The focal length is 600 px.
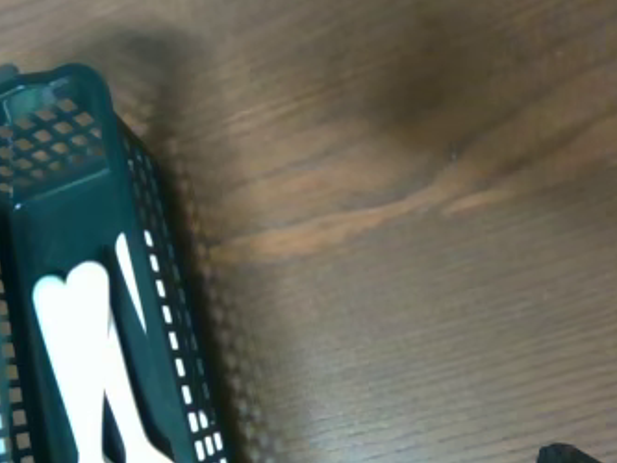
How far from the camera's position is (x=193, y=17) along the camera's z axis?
1.139 ft

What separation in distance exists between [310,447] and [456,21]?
225 mm

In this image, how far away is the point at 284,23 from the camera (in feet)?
1.101

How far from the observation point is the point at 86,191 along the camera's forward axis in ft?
1.094

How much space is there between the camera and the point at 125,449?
0.296 m

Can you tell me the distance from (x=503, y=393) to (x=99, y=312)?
20.3 centimetres

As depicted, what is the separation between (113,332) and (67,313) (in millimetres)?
29

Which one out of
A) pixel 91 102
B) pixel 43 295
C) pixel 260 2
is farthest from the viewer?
pixel 260 2

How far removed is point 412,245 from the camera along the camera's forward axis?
30.1 centimetres

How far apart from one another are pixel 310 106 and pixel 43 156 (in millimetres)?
143

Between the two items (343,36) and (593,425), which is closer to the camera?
(593,425)

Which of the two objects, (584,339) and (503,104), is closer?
(584,339)

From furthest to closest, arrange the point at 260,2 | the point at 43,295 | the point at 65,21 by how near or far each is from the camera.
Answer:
the point at 65,21
the point at 260,2
the point at 43,295

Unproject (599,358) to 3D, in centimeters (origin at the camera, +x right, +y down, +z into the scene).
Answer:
(12.7, 5.7, 27.7)

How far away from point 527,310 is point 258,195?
0.467ft

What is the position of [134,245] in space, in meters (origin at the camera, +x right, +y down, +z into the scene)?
(-0.075, 0.006, 0.252)

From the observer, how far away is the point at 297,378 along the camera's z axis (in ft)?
0.980

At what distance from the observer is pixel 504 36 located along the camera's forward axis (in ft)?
1.022

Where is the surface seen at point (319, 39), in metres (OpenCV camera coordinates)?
(0.005, -0.102, 0.330)

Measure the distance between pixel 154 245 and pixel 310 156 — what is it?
96 mm

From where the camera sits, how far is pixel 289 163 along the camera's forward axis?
0.320 m

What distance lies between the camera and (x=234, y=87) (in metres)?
0.334

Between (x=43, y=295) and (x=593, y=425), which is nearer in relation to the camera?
(x=593, y=425)
